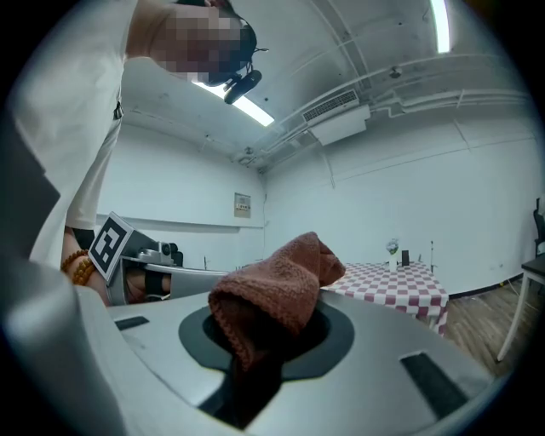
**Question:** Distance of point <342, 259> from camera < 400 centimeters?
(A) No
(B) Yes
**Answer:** (B) Yes

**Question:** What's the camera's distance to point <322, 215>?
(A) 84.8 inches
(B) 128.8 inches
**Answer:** (A) 84.8 inches

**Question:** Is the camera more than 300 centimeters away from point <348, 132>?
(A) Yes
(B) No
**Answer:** (B) No

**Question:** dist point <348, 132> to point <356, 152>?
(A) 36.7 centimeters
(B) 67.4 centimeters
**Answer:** (A) 36.7 centimeters

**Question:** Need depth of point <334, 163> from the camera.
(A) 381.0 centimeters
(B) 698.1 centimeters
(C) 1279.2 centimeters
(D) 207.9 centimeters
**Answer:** (D) 207.9 centimeters

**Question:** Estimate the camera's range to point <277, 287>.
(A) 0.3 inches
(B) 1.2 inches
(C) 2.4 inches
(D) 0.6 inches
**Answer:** (C) 2.4 inches

